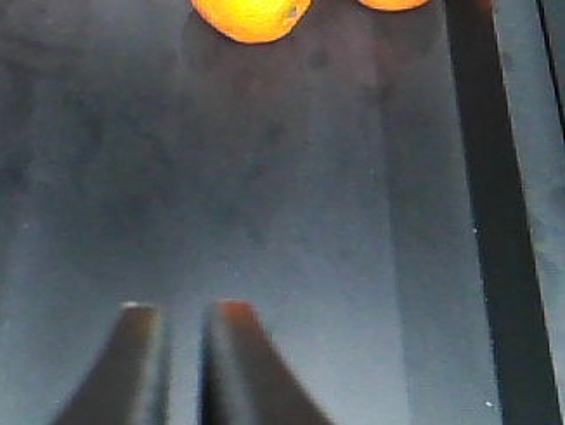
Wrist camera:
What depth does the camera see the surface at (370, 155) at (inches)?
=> 19.8 inches
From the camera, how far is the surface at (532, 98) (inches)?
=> 17.7 inches
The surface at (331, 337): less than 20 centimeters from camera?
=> Nope
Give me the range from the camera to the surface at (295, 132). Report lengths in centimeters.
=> 50.5 centimeters
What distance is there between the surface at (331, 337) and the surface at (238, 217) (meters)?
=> 0.082 meters
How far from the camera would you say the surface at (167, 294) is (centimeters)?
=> 46.2 centimeters
